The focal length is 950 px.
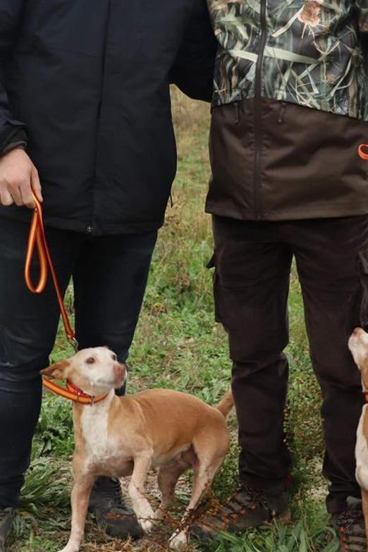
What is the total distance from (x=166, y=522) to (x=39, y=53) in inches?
71.4

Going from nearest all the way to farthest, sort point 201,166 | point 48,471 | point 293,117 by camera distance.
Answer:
point 293,117 < point 48,471 < point 201,166

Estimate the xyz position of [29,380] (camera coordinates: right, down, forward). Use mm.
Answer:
(-584, 393, 3652)

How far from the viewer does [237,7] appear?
3416 millimetres

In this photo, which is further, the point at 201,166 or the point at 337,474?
the point at 201,166

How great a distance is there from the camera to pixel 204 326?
249 inches

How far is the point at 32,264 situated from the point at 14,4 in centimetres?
94

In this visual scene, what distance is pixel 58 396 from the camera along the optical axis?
16.5 ft

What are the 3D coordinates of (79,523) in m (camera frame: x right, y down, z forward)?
(-0.39, 0.92, 3.61)

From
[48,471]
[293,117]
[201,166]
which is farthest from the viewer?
[201,166]

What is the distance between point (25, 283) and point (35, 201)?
36 centimetres

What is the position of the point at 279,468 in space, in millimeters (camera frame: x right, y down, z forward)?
(392, 782, 3927)

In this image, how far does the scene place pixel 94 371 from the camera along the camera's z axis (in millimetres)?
3428

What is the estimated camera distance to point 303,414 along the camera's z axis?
4.32m

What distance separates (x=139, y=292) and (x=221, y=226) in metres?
0.44

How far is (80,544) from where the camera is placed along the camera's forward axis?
3663mm

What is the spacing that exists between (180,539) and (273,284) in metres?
1.03

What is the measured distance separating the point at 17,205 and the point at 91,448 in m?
0.92

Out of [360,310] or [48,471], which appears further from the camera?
[48,471]

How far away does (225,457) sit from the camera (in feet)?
13.6

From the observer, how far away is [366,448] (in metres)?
3.33

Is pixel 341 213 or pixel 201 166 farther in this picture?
pixel 201 166

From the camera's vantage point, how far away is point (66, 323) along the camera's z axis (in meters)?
3.63
